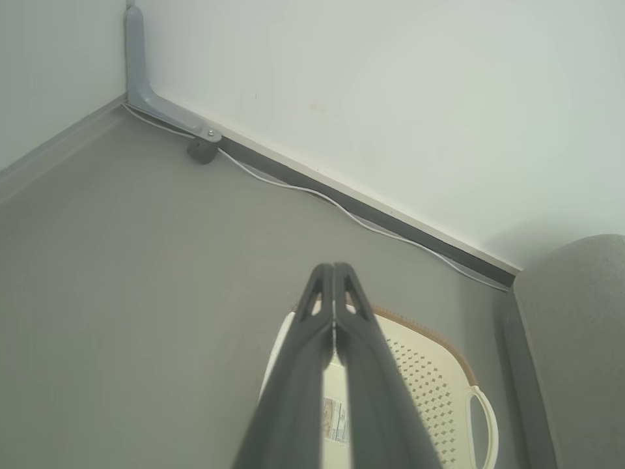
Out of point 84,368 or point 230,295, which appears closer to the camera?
point 84,368

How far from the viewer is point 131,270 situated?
21.92 inches

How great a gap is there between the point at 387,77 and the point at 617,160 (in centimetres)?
50.6

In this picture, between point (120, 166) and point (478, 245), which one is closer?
point (120, 166)

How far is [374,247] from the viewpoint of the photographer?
2.626ft

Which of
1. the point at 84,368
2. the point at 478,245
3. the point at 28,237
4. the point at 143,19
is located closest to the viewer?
the point at 84,368

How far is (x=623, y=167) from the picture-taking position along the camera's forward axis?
0.591 meters

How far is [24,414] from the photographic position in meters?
0.385

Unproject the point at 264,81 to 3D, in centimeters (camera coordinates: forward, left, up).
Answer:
(69.1, 9.9, 32.3)

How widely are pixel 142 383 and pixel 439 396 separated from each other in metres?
0.444

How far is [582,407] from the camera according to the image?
43.4cm

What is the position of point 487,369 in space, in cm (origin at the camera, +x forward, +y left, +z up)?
(66.0, -39.3, -30.1)

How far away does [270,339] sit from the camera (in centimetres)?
54.9

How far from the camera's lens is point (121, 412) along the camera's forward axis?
418mm

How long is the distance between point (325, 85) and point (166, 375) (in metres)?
0.597

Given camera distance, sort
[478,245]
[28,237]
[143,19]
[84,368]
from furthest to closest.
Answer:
[478,245], [143,19], [28,237], [84,368]

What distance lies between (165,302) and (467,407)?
0.497 meters

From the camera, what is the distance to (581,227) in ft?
2.334

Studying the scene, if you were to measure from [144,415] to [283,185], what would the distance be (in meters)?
0.566

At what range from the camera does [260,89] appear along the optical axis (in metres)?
0.705

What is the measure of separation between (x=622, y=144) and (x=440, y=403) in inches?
24.35

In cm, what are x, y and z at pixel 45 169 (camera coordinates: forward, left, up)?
(62.8, 50.5, 12.3)
